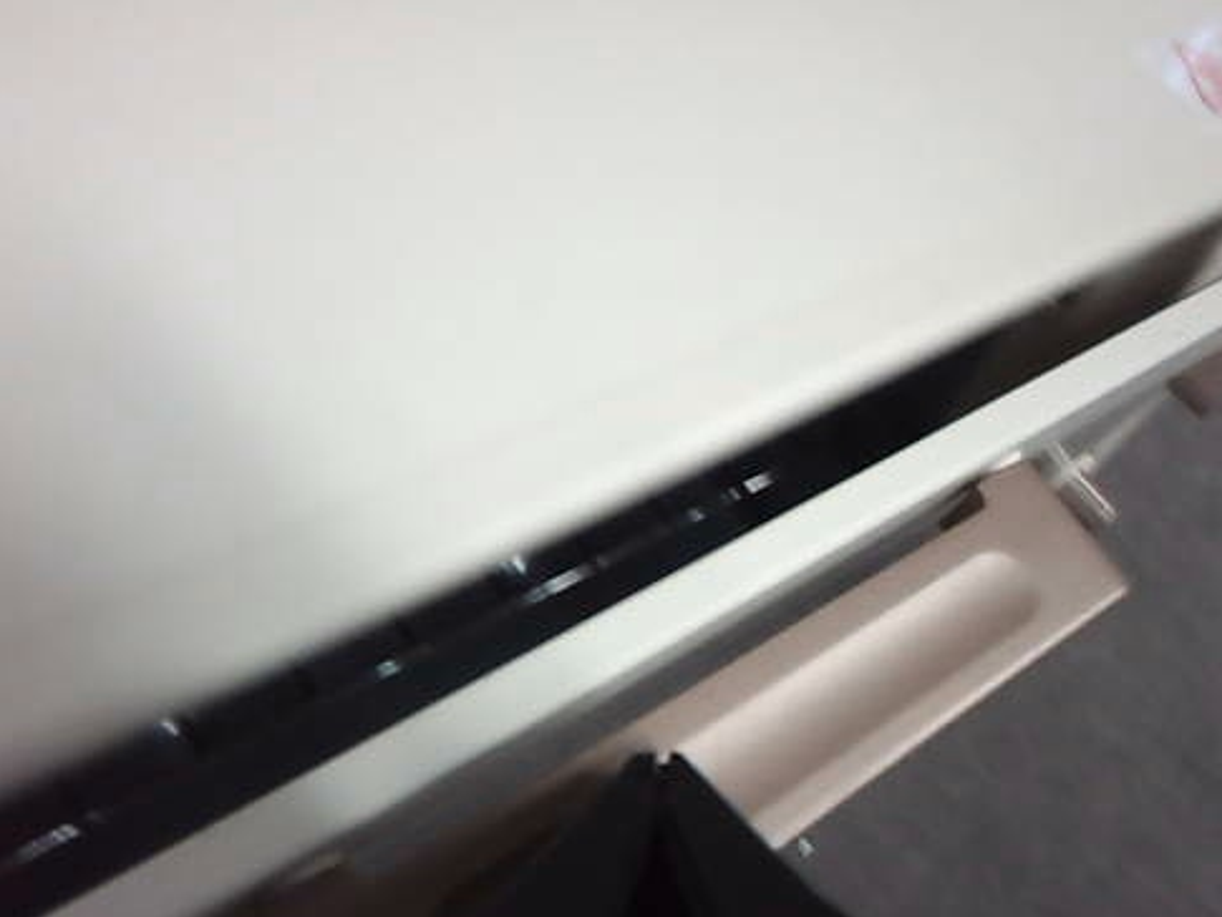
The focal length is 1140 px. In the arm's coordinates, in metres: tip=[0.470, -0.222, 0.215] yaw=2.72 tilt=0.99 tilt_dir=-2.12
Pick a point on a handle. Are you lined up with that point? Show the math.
Handle: pixel (915, 651)
Going straight down, the gripper lands at: (665, 838)
Offset right in the image ≈ 0.038 m
Offset up in the image ≈ 0.033 m
Image right, in the arm's axes = (cos(yaw), sin(yaw)) = (cos(2.72), sin(2.72)) = (-0.912, 0.409)
Image up, in the arm's axes = (-sin(yaw), cos(yaw)) = (-0.409, -0.912)
Move = offset right × image right + offset up × image up = 0.038 × (-0.912, 0.409) + 0.033 × (-0.409, -0.912) = (-0.048, -0.015) m
Goal = tip + move = (0.470, -0.222) + (-0.048, -0.015) = (0.422, -0.237) m
Length of the move = √((-0.048)² + (-0.015)²) = 0.050 m
Lined up (within 0.02 m)? 0.050 ≥ 0.02, so no
